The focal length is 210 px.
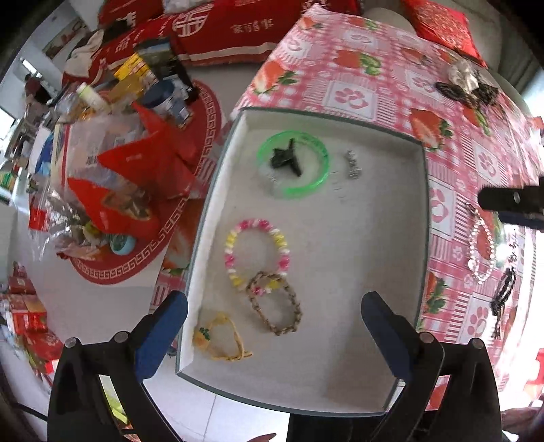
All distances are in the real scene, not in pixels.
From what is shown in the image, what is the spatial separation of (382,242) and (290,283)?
0.331 feet

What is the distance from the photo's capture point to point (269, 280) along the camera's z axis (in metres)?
0.192

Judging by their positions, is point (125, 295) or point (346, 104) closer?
point (346, 104)

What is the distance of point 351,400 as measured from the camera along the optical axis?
15.3 cm

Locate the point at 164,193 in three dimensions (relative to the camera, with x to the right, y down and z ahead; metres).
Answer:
(-0.244, -0.085, 0.416)

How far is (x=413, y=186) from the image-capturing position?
19.7 centimetres

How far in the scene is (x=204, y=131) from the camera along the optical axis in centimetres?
49.6

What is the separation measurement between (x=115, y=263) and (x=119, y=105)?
0.445m

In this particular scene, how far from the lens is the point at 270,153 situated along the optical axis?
0.213 m

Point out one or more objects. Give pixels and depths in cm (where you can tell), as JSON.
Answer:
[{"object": "brown braided bracelet", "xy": [296, 313]}, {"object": "yellow cord bracelet", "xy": [221, 340]}, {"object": "round red mat", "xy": [143, 265], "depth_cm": 44.6}, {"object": "clear bead bracelet", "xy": [481, 248]}, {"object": "shallow grey tray", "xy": [357, 272], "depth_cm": 18.9}, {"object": "green bangle", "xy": [321, 177]}]

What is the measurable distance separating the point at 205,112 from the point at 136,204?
327 mm

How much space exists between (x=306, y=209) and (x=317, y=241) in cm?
3.3

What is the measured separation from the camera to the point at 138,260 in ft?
1.468

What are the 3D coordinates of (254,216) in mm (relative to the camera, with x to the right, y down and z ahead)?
(-20, -16, 210)

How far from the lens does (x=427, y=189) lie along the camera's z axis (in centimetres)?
16.8

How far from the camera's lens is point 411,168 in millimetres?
200

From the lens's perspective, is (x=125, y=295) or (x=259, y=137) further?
(x=125, y=295)
